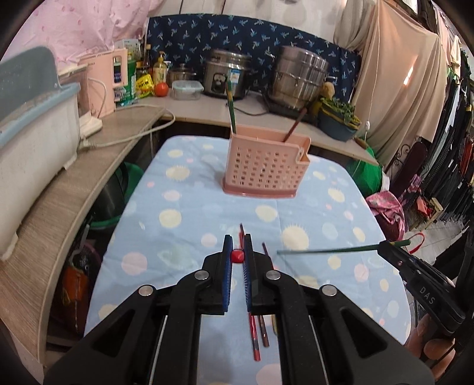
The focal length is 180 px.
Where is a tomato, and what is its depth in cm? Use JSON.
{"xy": [162, 88], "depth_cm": 73.8}
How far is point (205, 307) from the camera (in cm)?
6.2
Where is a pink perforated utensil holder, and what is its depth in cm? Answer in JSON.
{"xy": [264, 166], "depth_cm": 37.6}
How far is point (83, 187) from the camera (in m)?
0.264
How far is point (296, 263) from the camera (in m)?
0.317
